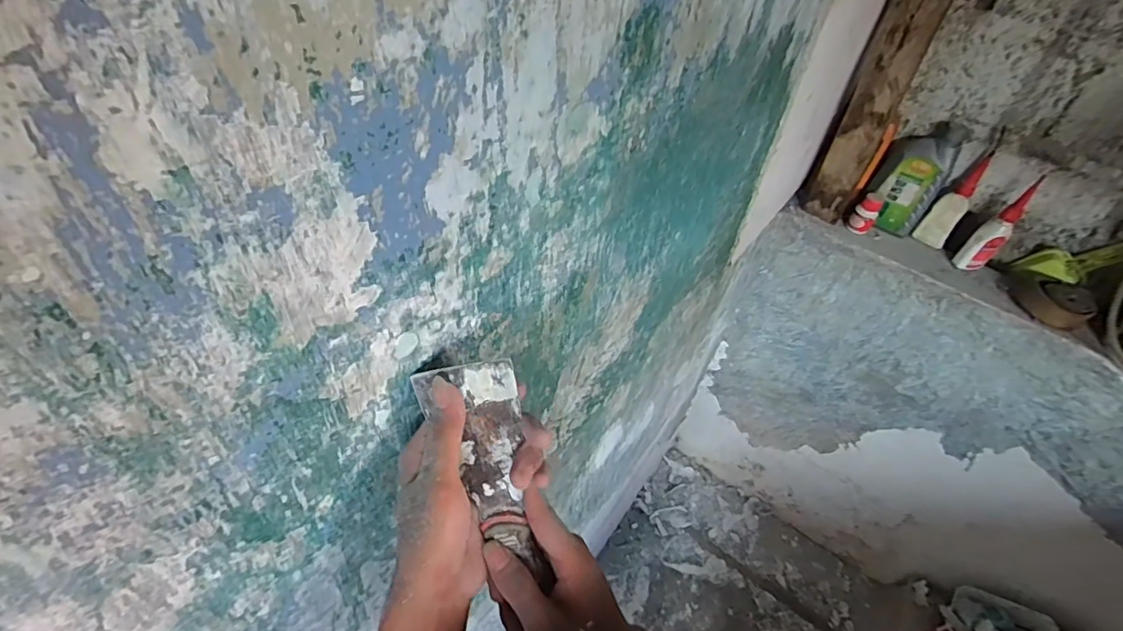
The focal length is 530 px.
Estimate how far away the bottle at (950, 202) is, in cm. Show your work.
Edges: (993, 153), (922, 243)
Physical size ≈ 20.6 cm
Size in pixels = √((993 - 922)² + (243 - 153)²) = 115 px
Depth = focal length × physical size / size in pixels = 530 × 20.6 / 115 = 94.9 cm
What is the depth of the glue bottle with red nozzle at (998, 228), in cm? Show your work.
Edges: (1044, 175), (962, 270)
Physical size ≈ 21.4 cm
Size in pixels = √((1044 - 962)² + (270 - 175)²) = 125 px
Depth = focal length × physical size / size in pixels = 530 × 21.4 / 125 = 90.7 cm
